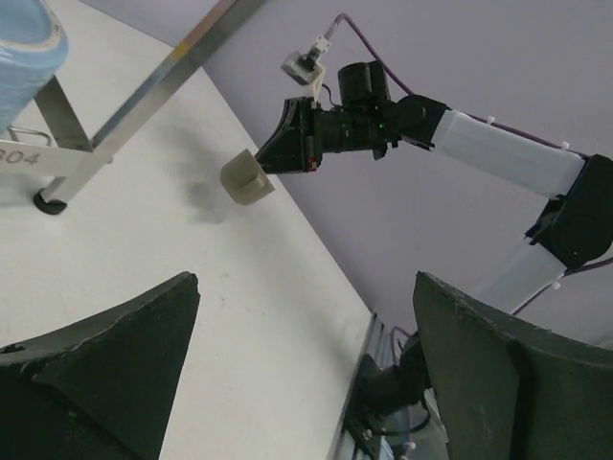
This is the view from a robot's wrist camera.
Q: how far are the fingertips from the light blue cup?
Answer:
7.8 in.
